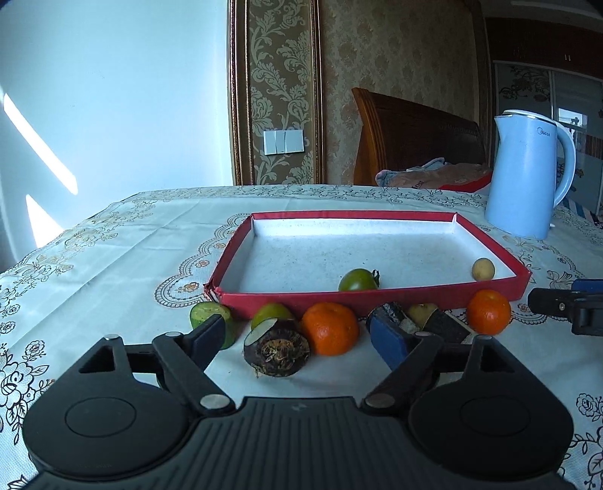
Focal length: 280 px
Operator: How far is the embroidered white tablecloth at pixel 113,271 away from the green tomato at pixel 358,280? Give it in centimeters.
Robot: 30.6 centimeters
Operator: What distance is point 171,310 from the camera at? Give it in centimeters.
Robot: 24.9 centimeters
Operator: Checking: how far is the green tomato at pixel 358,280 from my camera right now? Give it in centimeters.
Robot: 23.9 centimeters
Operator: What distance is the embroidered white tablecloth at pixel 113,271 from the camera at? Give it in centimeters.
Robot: 31.5 centimeters
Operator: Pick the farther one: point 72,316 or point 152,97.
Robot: point 152,97
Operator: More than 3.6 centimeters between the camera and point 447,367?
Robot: yep
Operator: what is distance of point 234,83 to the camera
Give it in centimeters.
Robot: 81.7 centimeters
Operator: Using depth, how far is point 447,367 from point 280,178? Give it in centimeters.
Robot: 103.5 centimeters
